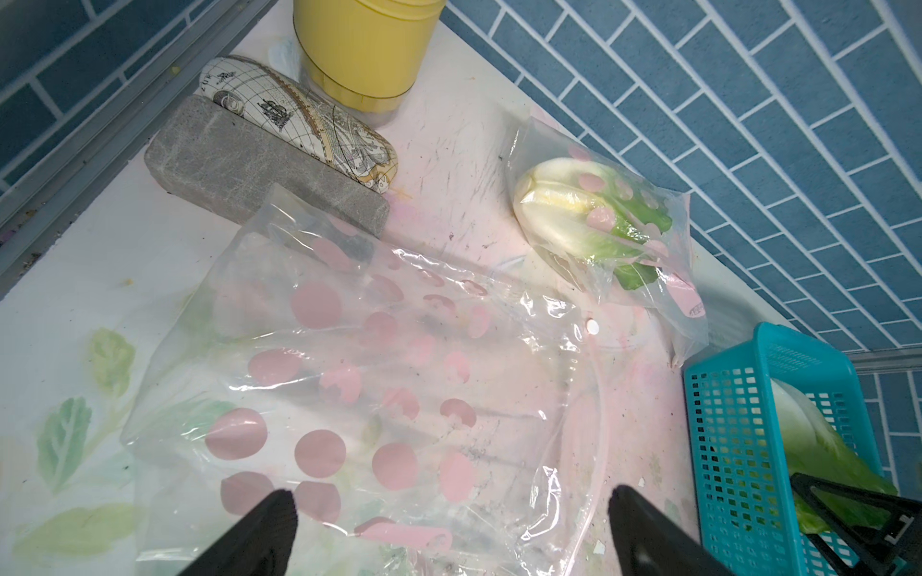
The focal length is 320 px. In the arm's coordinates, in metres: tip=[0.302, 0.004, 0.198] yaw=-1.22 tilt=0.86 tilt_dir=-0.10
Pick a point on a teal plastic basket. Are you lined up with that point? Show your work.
Teal plastic basket: pixel (750, 533)
Where the gripper would land if lowered straight down: (344, 439)
Gap right in the picture ≈ 0.413 m
Gap up in the picture ≈ -0.098 m
Picture right, in the arm's axes = (cos(yaw), sin(yaw)) = (cos(-1.22), sin(-1.22)) = (0.344, -0.939)
Picture up, in the arm's axes = (-sin(yaw), cos(yaw)) = (0.939, 0.344)
Move = gap right · picture right + gap up · picture up = 0.413 · (0.344, -0.939) + (-0.098) · (0.939, 0.344) = (0.050, -0.422) m
Goal = tip + move = (0.302, 0.004) + (0.050, -0.422) = (0.352, -0.418) m
Length of the move = √(0.050² + (-0.422)²) = 0.425 m
Lined up (within 0.02 m)? 0.425 ≥ 0.02, so no
